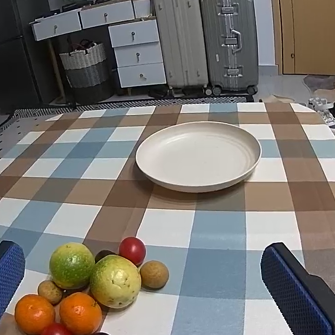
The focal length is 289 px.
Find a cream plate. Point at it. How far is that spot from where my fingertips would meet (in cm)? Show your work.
Where the fingertips would meet: at (145, 244), depth ≈ 12.9 cm
Cream plate: at (199, 156), depth ≈ 45.8 cm
Ahead = object depth - fingertip depth = 45.8 - 12.9 = 32.9 cm
Right of the fingertips ≈ 8.9 cm
Down from the fingertips ≈ -5.1 cm
Total distance = √(ahead² + right² + down²) = √(32.9² + 8.9² + (-5.1)²) = 34.5 cm
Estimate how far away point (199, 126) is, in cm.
51.2
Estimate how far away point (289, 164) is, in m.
0.41
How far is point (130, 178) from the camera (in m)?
0.45
